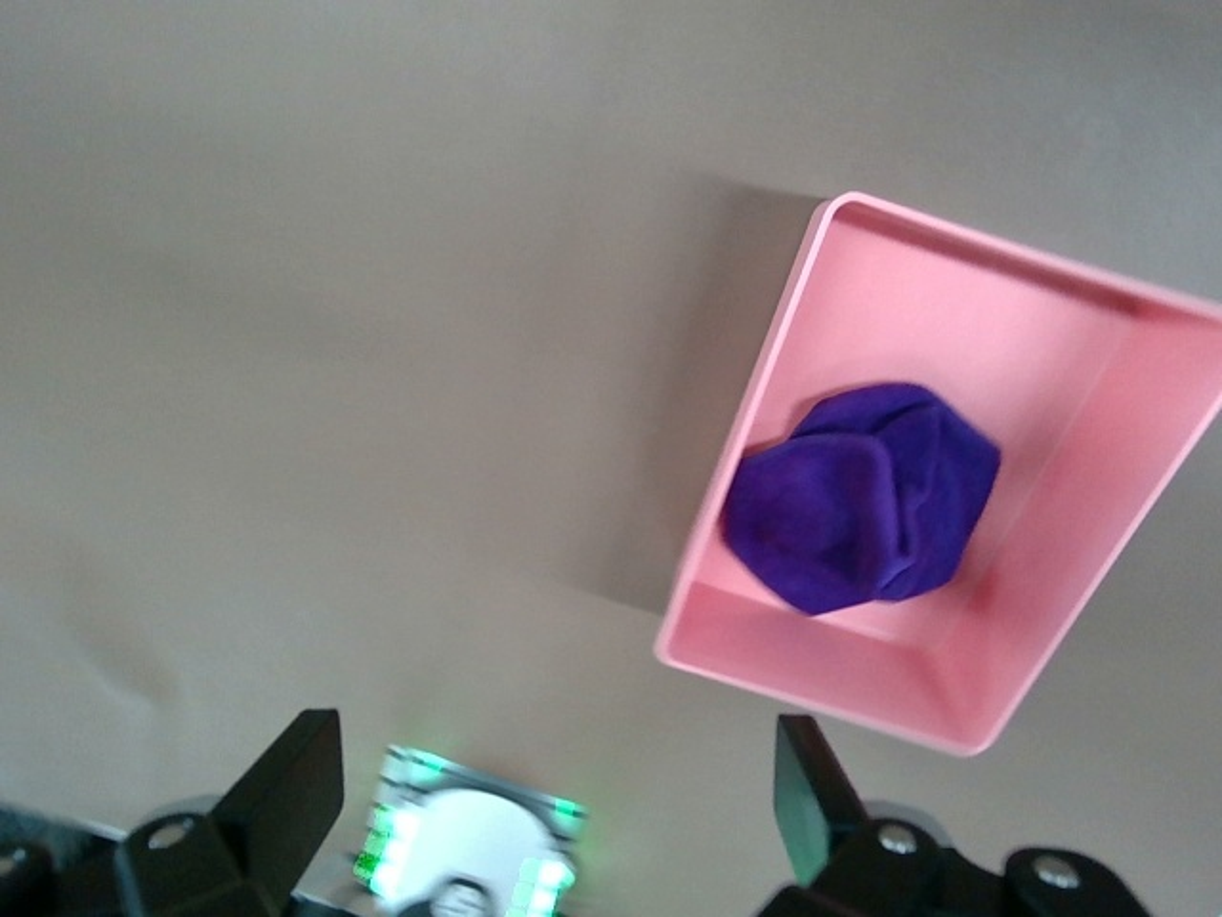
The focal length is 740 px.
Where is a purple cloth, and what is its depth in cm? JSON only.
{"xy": [869, 497], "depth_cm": 50.2}
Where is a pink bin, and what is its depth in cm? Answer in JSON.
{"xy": [1070, 325], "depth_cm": 48.2}
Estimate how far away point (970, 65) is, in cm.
43.1
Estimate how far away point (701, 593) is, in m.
0.58
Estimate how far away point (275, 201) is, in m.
0.51
